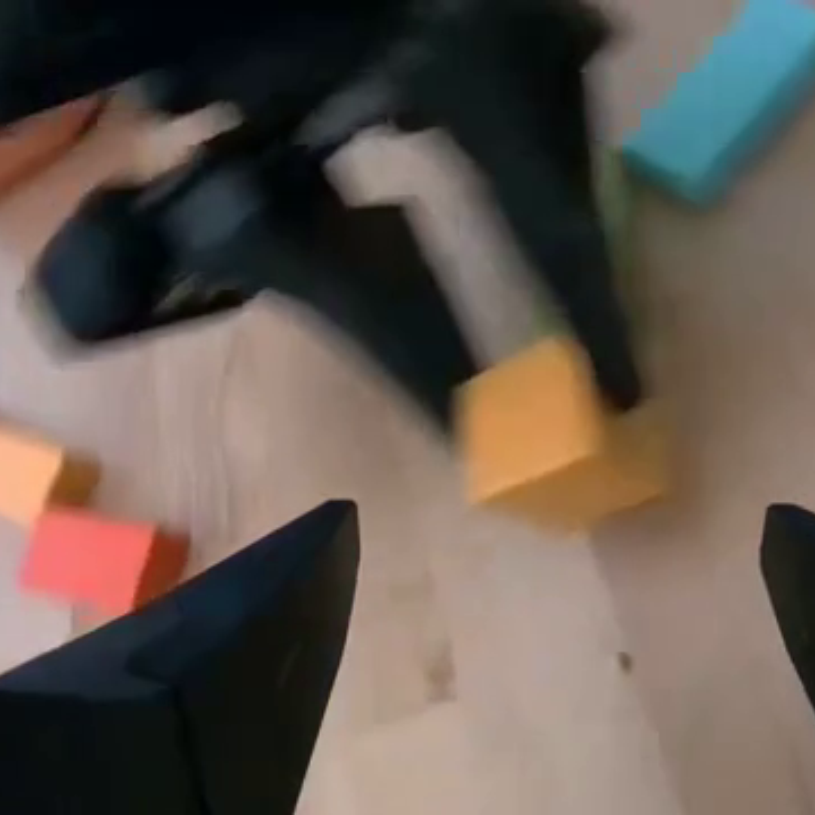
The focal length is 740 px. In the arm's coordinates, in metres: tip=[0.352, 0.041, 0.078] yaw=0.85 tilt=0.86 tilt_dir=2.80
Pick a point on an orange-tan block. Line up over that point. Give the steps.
Orange-tan block: at (564, 462)
Where the gripper would land: (679, 622)
Offset right in the image ≈ -0.008 m
Offset up in the image ≈ 0.022 m
Image right, in the arm's axes = (cos(yaw), sin(yaw)) = (cos(0.85), sin(0.85)) = (0.660, 0.751)
Image up, in the arm's axes = (-sin(yaw), cos(yaw)) = (-0.751, 0.660)
Move = offset right · image right + offset up · image up = -0.008 · (0.660, 0.751) + 0.022 · (-0.751, 0.660) = (-0.022, 0.009) m
Target = tip + move = (0.352, 0.041) + (-0.022, 0.009) = (0.330, 0.050) m
Length of the move = √((-0.022)² + 0.009²) = 0.024 m
Lined up before the move (within 0.02 m)? 0.024 ≥ 0.02, so no
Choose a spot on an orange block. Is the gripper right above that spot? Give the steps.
Orange block: at (105, 562)
Where the gripper would land: (679, 622)
Offset right in the image ≈ -0.181 m
Offset up in the image ≈ 0.027 m
Image right, in the arm's axes = (cos(yaw), sin(yaw)) = (cos(0.85), sin(0.85)) = (0.660, 0.751)
Image up, in the arm's axes = (-sin(yaw), cos(yaw)) = (-0.751, 0.660)
Move = offset right · image right + offset up · image up = -0.181 · (0.660, 0.751) + 0.027 · (-0.751, 0.660) = (-0.140, -0.118) m
Target = tip + move = (0.352, 0.041) + (-0.140, -0.118) = (0.212, -0.077) m
Length of the move = √((-0.140)² + (-0.118)²) = 0.183 m
Lined up (within 0.02 m)? 0.183 ≥ 0.02, so no
